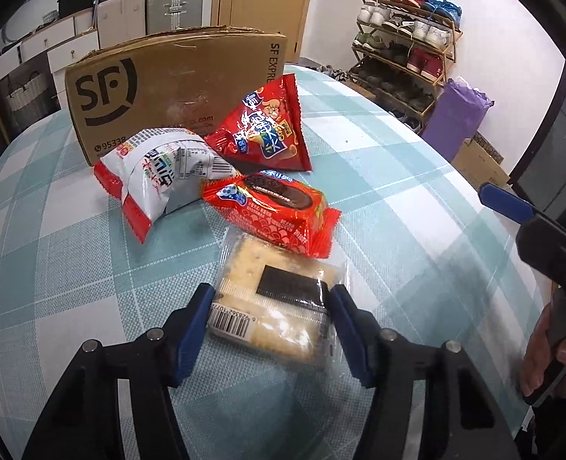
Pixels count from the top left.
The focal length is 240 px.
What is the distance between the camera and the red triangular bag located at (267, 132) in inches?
7.3
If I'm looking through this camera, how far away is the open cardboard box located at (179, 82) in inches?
6.9
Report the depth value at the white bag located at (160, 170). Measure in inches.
5.4
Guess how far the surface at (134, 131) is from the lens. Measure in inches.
7.4
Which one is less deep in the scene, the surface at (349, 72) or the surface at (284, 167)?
surface at (284, 167)
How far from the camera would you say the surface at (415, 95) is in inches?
52.6
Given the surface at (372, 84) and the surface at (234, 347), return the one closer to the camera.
surface at (234, 347)
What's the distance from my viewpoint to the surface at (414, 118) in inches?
55.2
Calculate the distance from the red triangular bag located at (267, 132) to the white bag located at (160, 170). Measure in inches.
3.7
